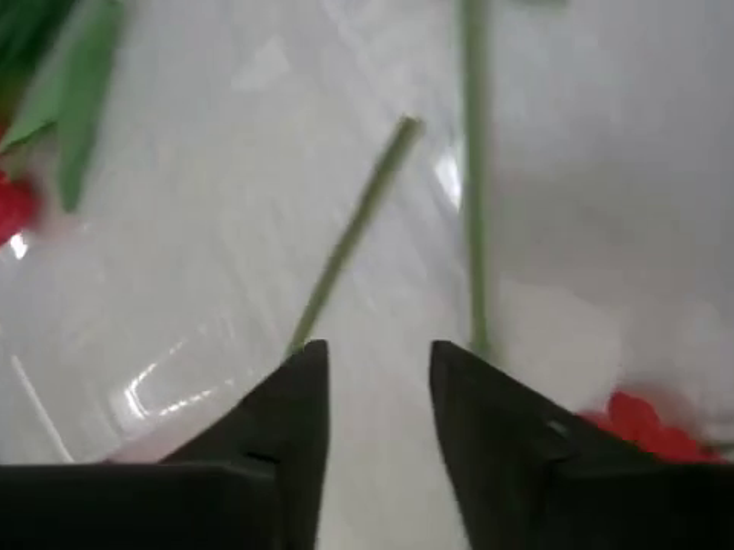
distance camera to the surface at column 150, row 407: 25 centimetres
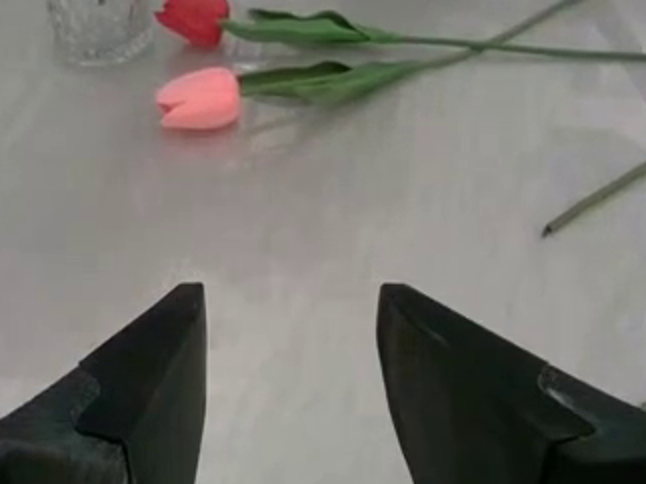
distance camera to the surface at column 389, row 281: 29 centimetres
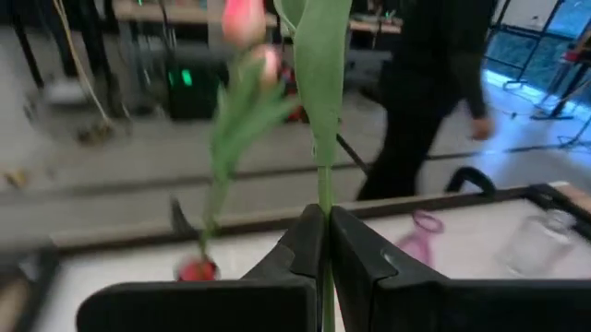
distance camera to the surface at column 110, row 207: 164 centimetres
